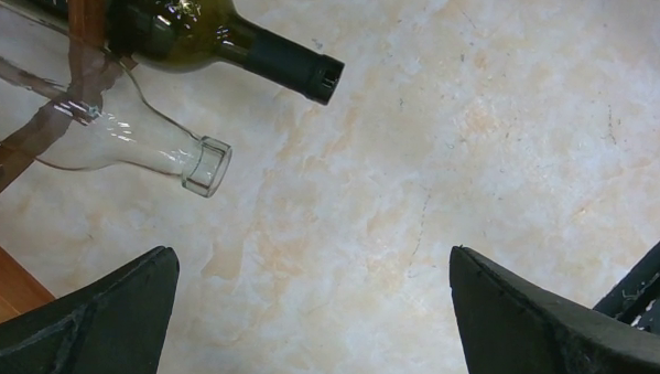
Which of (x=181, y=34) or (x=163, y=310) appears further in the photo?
(x=181, y=34)

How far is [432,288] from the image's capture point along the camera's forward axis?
38.9cm

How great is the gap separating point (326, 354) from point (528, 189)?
8.34 inches

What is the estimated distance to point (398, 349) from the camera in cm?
38.8

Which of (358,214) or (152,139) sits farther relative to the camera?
(358,214)

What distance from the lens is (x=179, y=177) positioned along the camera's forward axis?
0.238 m

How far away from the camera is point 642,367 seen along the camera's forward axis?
0.212ft

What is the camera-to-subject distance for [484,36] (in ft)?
1.275

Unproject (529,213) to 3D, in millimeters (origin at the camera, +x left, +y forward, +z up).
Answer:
(-161, 392, -22)

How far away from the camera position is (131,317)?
0.355 feet

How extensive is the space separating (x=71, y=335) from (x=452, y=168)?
0.342 meters

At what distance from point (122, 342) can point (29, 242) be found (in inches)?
13.19

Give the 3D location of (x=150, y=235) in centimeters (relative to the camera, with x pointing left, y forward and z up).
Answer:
(14.5, 37.7, -3.9)

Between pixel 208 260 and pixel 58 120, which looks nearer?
pixel 58 120

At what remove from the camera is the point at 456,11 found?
1.271 ft

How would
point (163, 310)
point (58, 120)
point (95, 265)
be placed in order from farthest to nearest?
point (95, 265) > point (58, 120) > point (163, 310)

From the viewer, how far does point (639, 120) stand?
0.395 m

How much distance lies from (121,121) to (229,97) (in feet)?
0.514

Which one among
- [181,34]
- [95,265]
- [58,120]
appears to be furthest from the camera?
[95,265]

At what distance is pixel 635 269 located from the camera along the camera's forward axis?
0.397 meters

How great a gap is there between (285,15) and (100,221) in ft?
0.728

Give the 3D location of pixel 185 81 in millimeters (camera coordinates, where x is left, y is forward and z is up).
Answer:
(116, 378, 84)

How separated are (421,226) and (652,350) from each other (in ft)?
1.030
